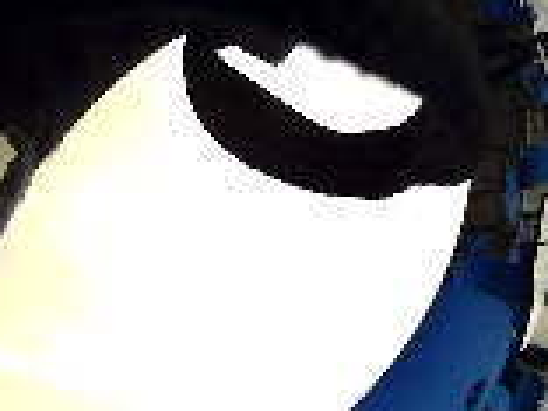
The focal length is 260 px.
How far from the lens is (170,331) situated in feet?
0.524

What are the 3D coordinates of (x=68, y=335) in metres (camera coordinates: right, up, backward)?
(-0.129, -0.077, -0.121)

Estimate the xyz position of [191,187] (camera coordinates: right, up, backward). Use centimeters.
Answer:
(-5.5, 1.3, -17.5)

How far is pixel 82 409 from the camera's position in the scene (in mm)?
118

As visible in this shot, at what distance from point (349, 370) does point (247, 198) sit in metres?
0.229

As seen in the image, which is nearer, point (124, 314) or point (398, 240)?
point (124, 314)

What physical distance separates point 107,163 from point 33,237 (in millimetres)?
64

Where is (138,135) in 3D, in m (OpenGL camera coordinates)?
(-0.084, 0.048, -0.157)

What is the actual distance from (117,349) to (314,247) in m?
0.176

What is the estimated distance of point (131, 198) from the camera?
153 millimetres

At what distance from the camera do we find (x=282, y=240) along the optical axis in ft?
0.699

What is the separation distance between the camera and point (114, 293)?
0.464 feet

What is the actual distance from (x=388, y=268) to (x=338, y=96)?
191mm

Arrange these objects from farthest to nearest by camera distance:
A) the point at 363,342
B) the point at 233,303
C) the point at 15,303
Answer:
the point at 363,342 → the point at 233,303 → the point at 15,303

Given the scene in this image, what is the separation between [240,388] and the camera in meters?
0.188

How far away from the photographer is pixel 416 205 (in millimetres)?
320

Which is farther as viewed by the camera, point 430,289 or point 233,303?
point 430,289

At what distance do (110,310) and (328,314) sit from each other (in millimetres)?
192

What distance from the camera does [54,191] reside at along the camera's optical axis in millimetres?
126

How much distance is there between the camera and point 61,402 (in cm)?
11.0

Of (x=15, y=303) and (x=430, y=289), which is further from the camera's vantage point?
(x=430, y=289)

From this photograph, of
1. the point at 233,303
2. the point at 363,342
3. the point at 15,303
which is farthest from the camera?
the point at 363,342

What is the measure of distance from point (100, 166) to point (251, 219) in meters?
0.110
